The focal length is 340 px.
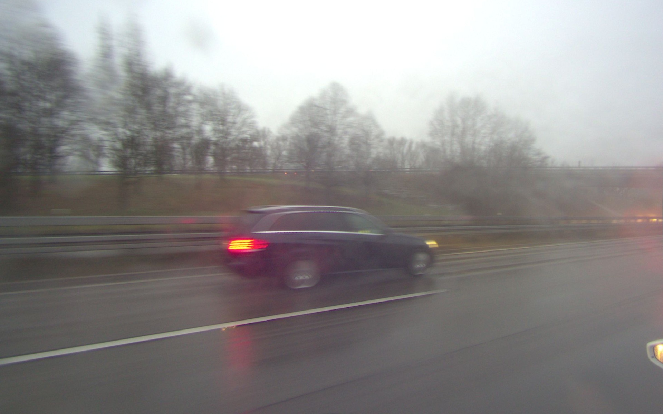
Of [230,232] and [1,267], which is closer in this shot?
[230,232]

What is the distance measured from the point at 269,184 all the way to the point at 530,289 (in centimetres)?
4343

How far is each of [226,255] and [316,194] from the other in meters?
40.0

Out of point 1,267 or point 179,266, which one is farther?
point 1,267

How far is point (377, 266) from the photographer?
276 inches

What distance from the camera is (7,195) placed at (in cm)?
2294

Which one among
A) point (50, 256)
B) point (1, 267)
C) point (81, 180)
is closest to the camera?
point (1, 267)

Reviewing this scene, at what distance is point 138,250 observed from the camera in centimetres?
481

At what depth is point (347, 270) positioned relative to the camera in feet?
21.4

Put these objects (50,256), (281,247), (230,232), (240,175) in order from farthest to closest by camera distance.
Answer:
(240,175)
(50,256)
(281,247)
(230,232)

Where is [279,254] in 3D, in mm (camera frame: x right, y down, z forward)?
(-937, 744, 5872)

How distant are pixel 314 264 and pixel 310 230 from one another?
58 cm

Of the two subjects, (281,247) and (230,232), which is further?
(281,247)

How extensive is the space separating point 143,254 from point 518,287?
6552 mm

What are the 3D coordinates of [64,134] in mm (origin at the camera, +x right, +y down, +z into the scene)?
(-18490, -4967, 23300)

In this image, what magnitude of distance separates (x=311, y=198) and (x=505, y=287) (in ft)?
120

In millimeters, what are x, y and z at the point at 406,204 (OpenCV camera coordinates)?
(10398, -695, 48425)

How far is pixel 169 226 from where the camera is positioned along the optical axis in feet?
16.4

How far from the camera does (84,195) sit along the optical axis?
110 feet

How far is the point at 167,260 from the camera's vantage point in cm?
493

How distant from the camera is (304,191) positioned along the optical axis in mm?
45844

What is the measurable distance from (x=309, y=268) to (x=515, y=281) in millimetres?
4226

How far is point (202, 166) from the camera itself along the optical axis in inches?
1534
